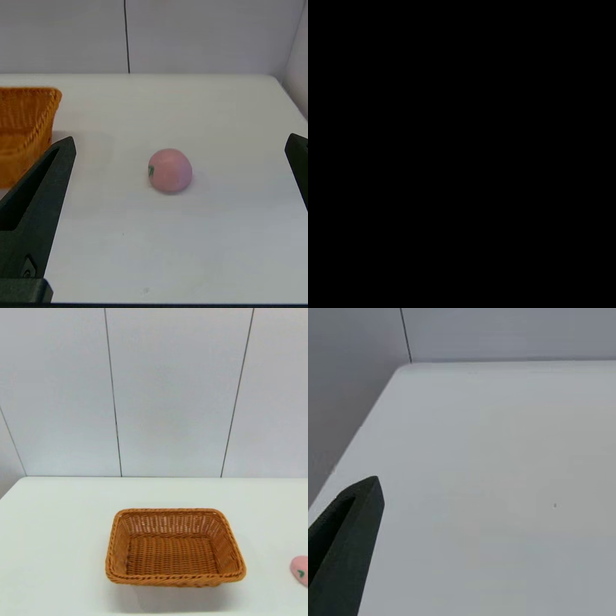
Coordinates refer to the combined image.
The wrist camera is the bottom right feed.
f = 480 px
<question>Estimate the camera's range to the surface at [373, 467]. Measure in millimeters.</question>
<answer>510 mm</answer>
<question>Tell me the distance from the camera to the surface at [529, 543]. Measure in millimeters.</question>
<answer>397 mm</answer>
<question>What is the distance between the camera and the surface at [518, 374]? Measure in millimeters.</question>
<answer>663 mm</answer>
<question>how far away is the surface at [414, 539] from the camera in this shot
Measure in millimeters.</question>
<answer>415 mm</answer>
<question>Need depth of the surface at [411, 521] from the camera. Measure in millimeters.</question>
<answer>436 mm</answer>
<question>What is the depth value of the surface at [523, 583]? Measure in millimeters.</question>
<answer>362 mm</answer>
<question>How far is the surface at [558, 452] from where the picture was taken? Measure in millimeters.</question>
<answer>502 mm</answer>
